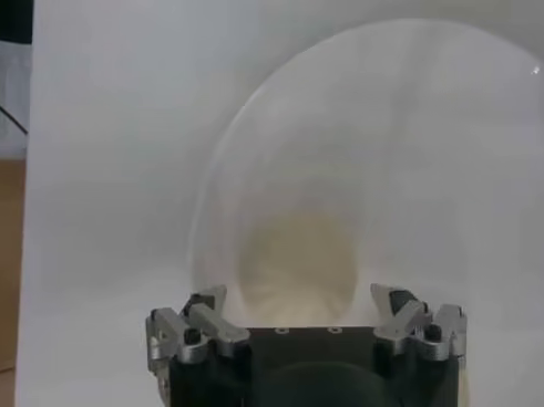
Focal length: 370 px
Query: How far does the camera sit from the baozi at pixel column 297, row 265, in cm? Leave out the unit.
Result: 24.7
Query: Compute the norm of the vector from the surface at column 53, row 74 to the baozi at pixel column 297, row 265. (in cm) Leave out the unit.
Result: 19.6
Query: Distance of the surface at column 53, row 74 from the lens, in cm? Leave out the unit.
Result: 22.9
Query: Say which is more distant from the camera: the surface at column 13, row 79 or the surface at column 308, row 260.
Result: surface at column 13, row 79
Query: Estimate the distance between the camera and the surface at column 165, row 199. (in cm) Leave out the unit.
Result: 23.8
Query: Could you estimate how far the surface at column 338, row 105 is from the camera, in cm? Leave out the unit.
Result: 24.4
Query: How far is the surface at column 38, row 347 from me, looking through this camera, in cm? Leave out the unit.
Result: 23.2
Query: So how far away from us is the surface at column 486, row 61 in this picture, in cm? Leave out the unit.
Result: 25.3
